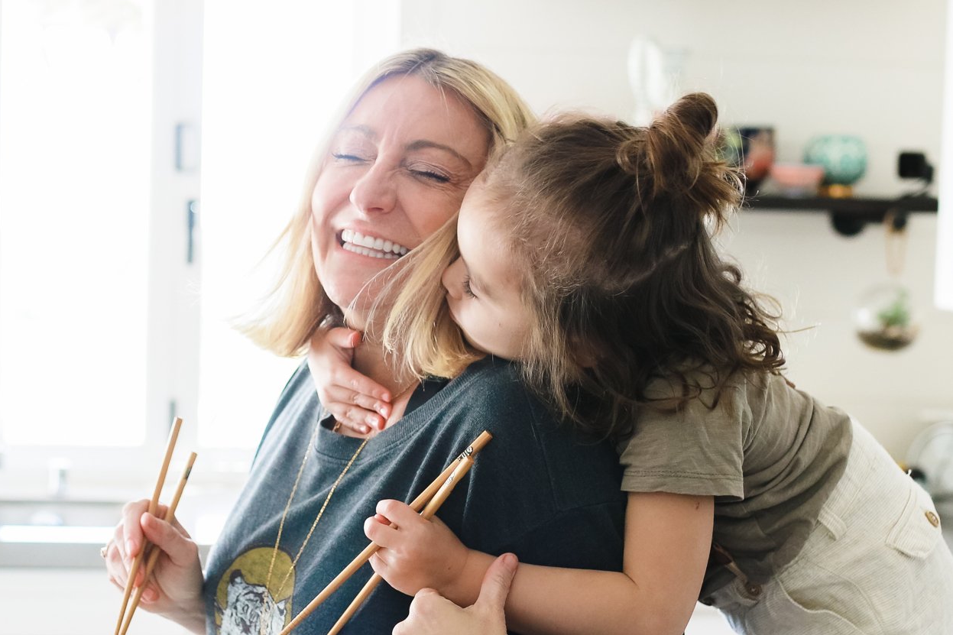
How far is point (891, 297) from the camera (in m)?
3.53
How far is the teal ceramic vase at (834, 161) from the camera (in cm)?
346.7
